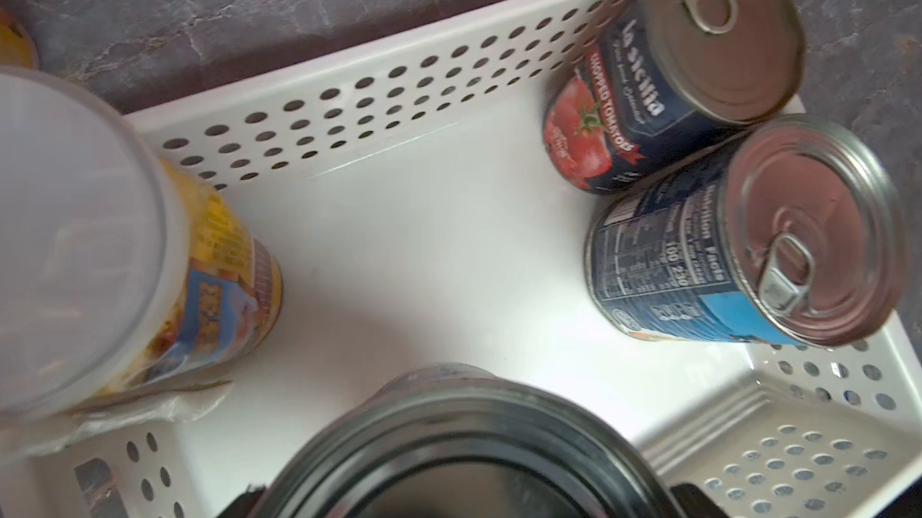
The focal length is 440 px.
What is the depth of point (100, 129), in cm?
9.0
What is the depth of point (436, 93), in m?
0.22
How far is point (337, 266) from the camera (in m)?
0.23
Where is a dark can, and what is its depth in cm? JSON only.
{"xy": [692, 66], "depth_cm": 17.4}
